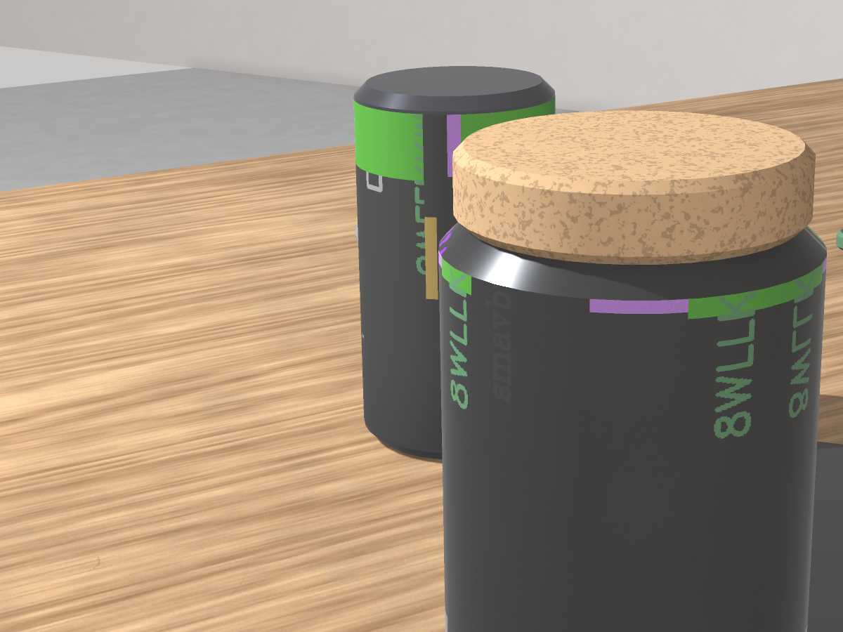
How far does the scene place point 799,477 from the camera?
0.32m

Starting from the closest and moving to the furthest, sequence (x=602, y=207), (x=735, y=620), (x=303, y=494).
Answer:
1. (x=602, y=207)
2. (x=735, y=620)
3. (x=303, y=494)

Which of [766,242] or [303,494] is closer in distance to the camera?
[766,242]

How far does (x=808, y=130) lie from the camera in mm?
1075

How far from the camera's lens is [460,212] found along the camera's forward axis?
12.57 inches

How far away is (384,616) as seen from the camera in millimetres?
465

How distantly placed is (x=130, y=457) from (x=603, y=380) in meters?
0.31

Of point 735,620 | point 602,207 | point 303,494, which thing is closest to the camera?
point 602,207

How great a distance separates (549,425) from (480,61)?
4.26 metres

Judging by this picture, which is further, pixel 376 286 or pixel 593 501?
pixel 376 286

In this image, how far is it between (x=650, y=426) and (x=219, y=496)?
10.51 inches

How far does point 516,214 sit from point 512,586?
7.1cm

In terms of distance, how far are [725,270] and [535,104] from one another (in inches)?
9.84

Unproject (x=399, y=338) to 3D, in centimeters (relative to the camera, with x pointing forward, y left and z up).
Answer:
(56.0, 0.7, -0.7)

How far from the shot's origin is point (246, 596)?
47.8cm

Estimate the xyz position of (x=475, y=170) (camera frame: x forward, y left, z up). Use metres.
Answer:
(0.311, -0.010, 0.026)

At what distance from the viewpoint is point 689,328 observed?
0.30 metres

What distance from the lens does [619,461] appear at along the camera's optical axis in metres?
0.30

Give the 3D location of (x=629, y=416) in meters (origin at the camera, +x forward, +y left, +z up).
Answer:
(0.302, -0.037, -0.018)

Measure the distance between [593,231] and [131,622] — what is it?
22.3cm

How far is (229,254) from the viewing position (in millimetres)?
822

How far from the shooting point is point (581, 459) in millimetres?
306
